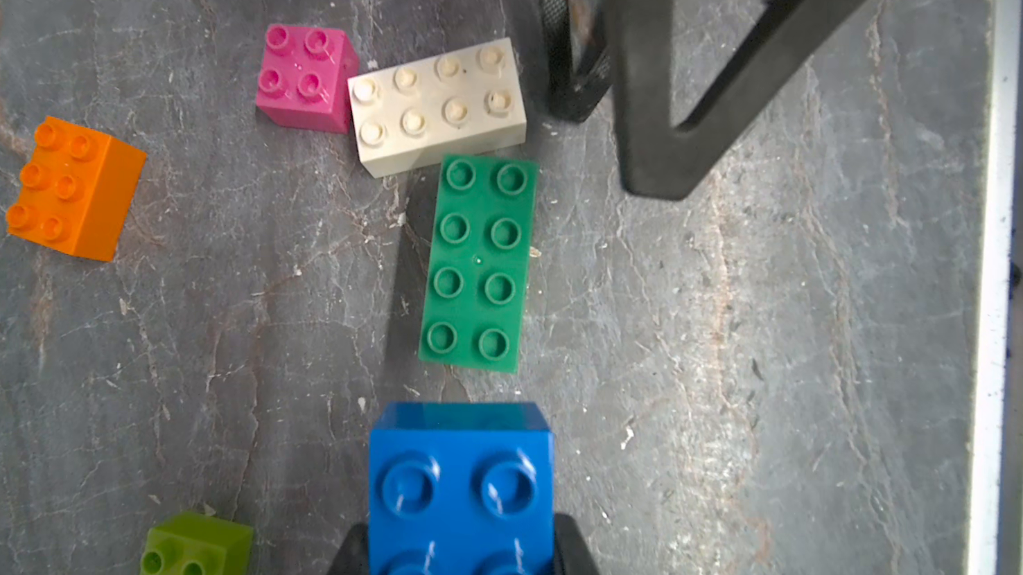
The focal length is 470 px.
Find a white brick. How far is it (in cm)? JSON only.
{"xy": [452, 93], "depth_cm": 18.0}
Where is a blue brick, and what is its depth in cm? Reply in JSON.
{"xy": [461, 459], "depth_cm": 7.7}
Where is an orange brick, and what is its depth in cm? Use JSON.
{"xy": [82, 171], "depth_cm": 18.7}
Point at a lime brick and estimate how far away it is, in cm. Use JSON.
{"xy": [197, 549], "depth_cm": 16.9}
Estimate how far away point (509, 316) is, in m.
0.14
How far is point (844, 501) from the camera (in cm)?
16.6
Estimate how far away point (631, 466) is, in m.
0.17
